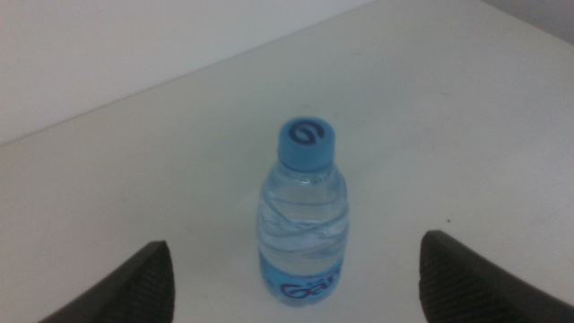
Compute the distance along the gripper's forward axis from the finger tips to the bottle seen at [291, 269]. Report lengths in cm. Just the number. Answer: 12.5
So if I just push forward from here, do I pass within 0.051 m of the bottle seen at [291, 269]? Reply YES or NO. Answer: NO
